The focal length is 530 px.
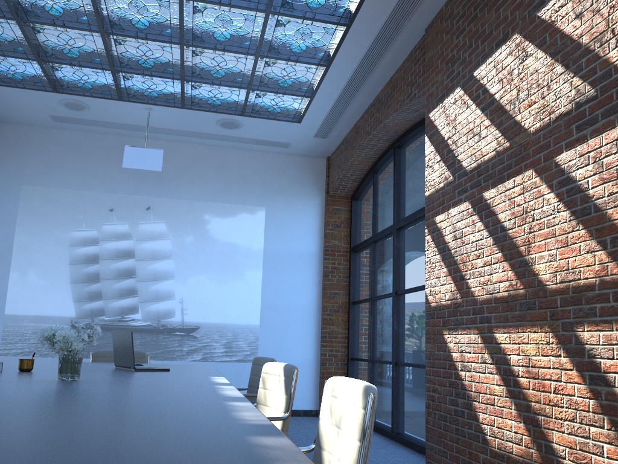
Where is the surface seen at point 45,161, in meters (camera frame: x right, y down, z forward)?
(-3.77, -1.32, 7.65)

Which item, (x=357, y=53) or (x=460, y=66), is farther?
(x=357, y=53)

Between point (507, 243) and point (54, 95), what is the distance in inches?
229

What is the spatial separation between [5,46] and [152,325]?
12.8 feet

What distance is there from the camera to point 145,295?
766 centimetres

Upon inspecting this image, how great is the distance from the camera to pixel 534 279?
316 cm

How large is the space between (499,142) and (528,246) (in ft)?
2.67

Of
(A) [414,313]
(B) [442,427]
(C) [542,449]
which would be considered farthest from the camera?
(A) [414,313]

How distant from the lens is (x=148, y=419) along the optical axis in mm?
1525

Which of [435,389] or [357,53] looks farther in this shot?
[357,53]

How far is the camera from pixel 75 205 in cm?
764

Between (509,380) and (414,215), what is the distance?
295 centimetres

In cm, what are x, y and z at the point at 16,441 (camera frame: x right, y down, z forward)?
(-63, 40, 115)

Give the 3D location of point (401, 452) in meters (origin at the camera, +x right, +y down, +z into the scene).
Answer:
(0.94, 2.02, 5.43)

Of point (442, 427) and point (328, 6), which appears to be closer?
point (442, 427)

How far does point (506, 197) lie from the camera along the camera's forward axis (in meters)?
3.51

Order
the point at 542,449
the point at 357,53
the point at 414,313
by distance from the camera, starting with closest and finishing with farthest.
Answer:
1. the point at 542,449
2. the point at 357,53
3. the point at 414,313

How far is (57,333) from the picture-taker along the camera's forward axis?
2.72 metres

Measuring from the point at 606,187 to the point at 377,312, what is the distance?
184 inches

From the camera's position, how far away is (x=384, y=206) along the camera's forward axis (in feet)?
23.5

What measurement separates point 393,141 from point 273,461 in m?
6.09

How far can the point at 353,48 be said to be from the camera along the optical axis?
540cm

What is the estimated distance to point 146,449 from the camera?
1.11m
